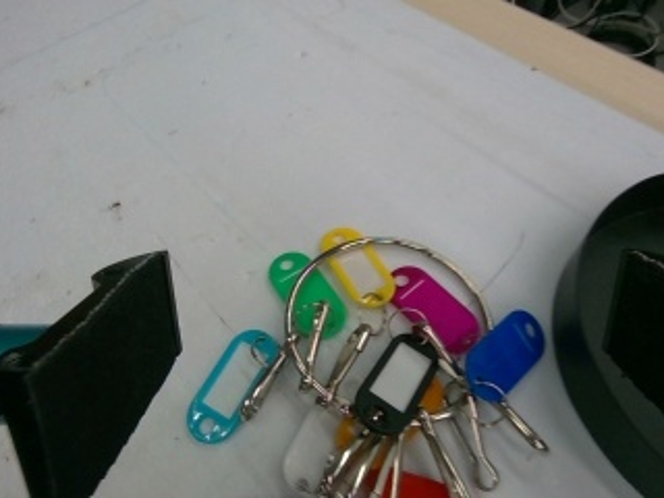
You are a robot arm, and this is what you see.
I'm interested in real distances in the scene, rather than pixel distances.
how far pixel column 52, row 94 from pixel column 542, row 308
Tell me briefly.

Estimated: 0.318 meters.

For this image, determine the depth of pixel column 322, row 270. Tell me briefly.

Around 0.209 meters.

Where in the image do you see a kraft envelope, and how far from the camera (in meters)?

There isn't a kraft envelope in this view.

